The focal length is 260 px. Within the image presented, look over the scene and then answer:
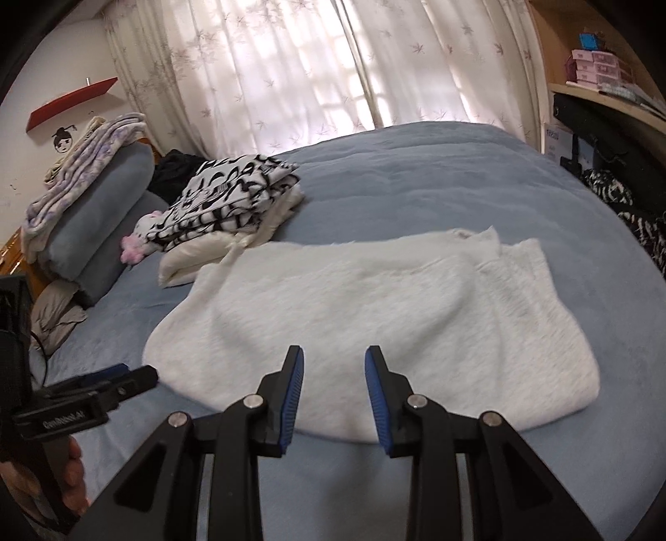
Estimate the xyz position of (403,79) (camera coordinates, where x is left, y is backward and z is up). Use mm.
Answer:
(-322, -865, 959)

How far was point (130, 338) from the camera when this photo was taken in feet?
1.329

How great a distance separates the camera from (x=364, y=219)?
469 mm

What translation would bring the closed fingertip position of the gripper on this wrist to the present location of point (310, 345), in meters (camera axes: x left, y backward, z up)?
(0.021, -0.082, -0.014)

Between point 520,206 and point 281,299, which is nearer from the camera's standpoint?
point 281,299

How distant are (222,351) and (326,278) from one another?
146 millimetres

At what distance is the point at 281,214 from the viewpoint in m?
0.526

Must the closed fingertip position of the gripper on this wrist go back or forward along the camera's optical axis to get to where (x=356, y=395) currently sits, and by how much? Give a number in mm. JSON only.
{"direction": "forward", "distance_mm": 62}

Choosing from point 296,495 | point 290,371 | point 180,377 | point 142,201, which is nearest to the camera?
point 290,371

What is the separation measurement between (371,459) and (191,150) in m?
1.726

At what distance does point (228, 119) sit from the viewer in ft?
3.679

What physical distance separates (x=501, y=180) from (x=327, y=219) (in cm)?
40.9

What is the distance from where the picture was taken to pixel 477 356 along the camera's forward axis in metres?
0.194

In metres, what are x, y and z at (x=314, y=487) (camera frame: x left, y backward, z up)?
(0.016, -0.167, -0.172)

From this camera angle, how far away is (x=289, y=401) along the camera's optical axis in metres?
0.083

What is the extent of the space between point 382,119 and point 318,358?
129.0cm

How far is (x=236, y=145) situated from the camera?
4.058 ft

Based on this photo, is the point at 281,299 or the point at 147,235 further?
the point at 147,235

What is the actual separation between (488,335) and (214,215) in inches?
17.73

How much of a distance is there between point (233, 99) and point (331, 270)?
1363mm

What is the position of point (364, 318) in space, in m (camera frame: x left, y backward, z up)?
(-0.026, -0.221, -0.028)

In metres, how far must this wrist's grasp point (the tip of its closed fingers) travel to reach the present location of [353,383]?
0.077

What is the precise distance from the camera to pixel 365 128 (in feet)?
3.693

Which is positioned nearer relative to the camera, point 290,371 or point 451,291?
point 290,371

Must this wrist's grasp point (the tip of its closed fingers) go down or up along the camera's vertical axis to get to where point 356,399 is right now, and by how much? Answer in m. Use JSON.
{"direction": "down", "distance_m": 0.054}

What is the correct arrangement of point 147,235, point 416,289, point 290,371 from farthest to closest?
point 147,235 → point 416,289 → point 290,371

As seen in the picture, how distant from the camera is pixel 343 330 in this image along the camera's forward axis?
0.701 ft
